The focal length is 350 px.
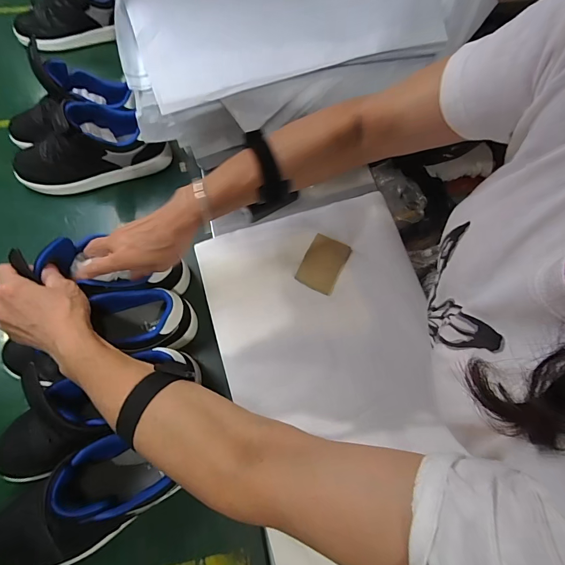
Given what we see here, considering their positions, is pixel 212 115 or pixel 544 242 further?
pixel 212 115

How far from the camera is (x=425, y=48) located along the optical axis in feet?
1.517

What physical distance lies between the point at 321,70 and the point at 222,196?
222mm

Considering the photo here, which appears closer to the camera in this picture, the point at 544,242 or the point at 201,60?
the point at 544,242

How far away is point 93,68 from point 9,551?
32.53 inches

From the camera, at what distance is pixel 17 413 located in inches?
17.36

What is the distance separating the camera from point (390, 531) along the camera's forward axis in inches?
6.60

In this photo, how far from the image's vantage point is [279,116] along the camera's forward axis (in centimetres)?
45.1

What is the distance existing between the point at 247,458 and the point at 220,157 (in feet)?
1.349

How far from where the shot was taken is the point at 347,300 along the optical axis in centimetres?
45.7

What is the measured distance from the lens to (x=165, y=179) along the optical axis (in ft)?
1.918

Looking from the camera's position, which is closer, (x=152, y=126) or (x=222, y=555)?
(x=222, y=555)

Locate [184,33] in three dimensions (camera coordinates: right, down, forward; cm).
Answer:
(-11.9, -30.2, 42.2)

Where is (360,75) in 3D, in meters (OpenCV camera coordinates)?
(0.104, -0.275, 0.461)

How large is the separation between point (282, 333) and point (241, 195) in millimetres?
178

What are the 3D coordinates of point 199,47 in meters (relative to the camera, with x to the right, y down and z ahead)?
(-0.102, -0.287, 0.425)

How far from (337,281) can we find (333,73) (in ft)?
0.878

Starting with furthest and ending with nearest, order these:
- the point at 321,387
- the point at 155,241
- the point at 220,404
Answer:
the point at 321,387 → the point at 155,241 → the point at 220,404

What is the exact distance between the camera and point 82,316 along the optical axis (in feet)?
1.113

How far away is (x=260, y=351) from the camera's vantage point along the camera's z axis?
16.83 inches

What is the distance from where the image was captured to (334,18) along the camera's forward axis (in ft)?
1.501

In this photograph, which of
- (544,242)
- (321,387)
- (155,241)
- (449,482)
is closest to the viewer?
(449,482)

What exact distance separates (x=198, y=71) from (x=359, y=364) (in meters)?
0.403
